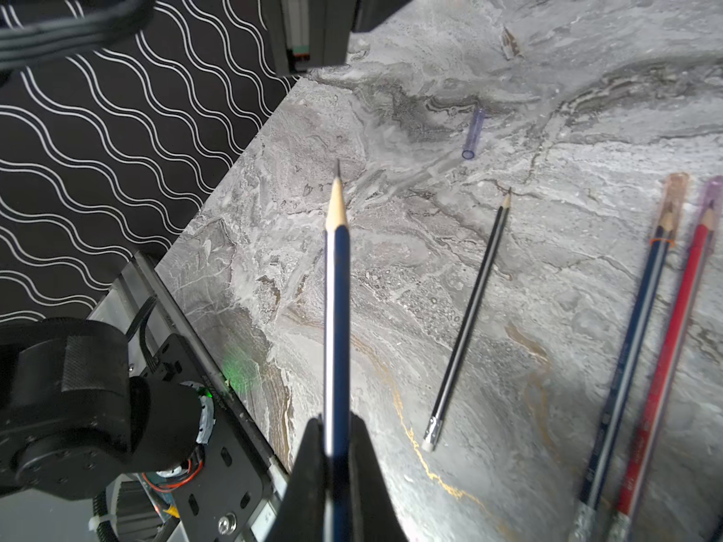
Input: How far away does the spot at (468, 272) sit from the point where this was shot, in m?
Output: Maybe 0.231 meters.
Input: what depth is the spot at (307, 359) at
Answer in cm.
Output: About 25.5 centimeters from the camera.
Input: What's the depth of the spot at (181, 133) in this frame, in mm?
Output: Close to 431 millimeters.
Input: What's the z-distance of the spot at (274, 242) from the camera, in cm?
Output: 33.2 centimeters from the camera.
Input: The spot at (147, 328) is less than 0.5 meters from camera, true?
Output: yes
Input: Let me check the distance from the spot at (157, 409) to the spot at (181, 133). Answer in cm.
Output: roughly 37.9 centimeters
